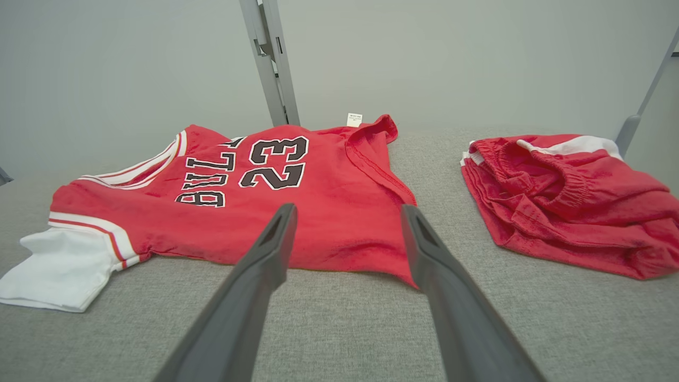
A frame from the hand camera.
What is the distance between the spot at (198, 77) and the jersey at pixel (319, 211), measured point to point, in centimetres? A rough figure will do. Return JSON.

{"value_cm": 61}

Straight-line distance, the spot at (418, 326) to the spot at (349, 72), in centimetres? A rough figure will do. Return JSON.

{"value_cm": 61}

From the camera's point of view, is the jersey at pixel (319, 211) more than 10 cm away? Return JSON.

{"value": true}

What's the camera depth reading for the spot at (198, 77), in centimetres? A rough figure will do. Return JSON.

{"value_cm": 66}

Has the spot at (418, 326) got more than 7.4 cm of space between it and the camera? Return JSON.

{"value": true}

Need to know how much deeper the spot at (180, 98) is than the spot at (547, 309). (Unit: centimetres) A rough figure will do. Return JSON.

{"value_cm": 52}

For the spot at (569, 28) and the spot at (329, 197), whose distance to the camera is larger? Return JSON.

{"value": "spot at (569, 28)"}

